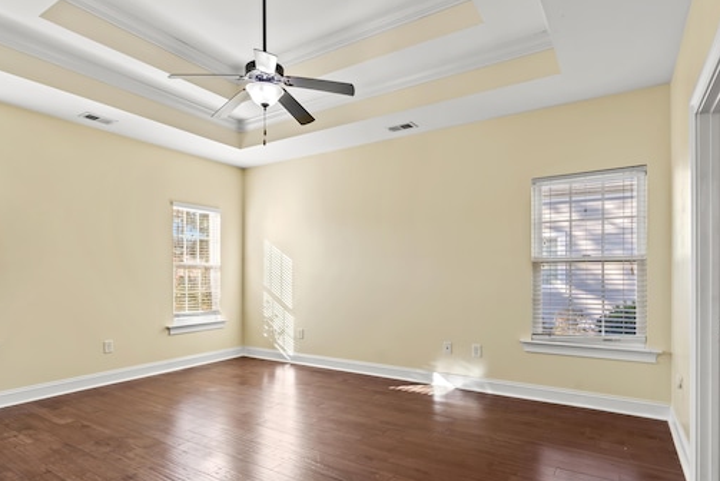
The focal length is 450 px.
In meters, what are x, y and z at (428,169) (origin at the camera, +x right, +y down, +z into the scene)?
(0.73, -0.75, 4.88)

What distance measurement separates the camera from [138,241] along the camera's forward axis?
494cm

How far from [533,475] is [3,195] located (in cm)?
472

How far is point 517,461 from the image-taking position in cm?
277

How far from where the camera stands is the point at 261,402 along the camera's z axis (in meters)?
3.94

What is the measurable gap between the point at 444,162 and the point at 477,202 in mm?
565

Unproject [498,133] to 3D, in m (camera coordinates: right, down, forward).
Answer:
(1.34, -1.03, 4.51)

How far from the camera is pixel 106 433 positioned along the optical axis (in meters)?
3.14

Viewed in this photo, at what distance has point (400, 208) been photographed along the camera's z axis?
5.05 metres

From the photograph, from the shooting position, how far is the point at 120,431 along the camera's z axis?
317cm

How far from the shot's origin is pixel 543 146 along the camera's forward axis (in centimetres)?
427

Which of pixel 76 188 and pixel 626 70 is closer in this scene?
pixel 626 70

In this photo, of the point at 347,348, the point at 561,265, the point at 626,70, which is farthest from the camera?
the point at 347,348

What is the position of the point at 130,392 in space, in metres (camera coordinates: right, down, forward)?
(-2.26, 1.50, 4.21)

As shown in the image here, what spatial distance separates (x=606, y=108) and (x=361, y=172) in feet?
8.16

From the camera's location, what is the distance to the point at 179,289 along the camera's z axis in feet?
17.8

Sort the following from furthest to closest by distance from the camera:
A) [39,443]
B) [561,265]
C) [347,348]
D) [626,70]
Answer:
[347,348]
[561,265]
[626,70]
[39,443]

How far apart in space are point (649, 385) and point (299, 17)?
408cm

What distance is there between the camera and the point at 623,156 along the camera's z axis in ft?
12.9

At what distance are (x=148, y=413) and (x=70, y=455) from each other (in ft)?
2.97

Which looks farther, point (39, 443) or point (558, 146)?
point (558, 146)

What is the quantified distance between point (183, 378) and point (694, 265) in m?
4.63

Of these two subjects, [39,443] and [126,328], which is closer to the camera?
[39,443]
